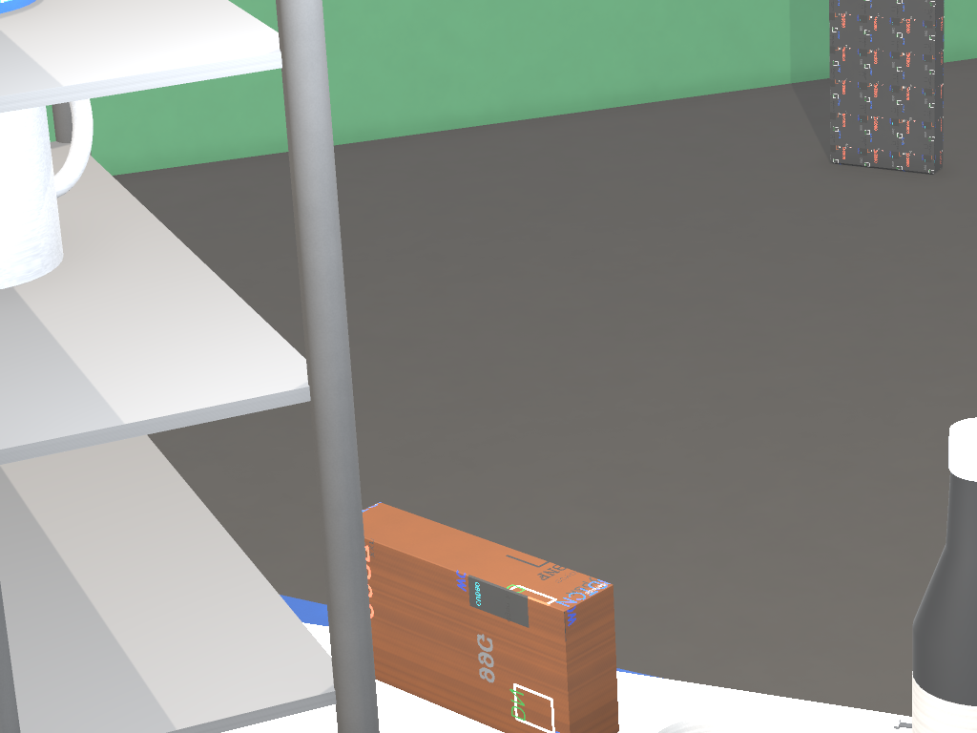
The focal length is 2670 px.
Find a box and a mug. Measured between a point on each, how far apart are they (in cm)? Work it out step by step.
Box: pixel (488, 628), depth ≈ 135.9 cm
Mug: pixel (35, 190), depth ≈ 120.7 cm
Offset across the image ≈ 29.5 cm
Depth offset = 135.9 − 120.7 = 15.2 cm
Distance = √(offset across the image² + depth offset²) = √(29.5² + 15.2²) = 33.2 cm
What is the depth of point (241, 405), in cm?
106.6
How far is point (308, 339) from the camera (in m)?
1.065
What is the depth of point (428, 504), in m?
3.223
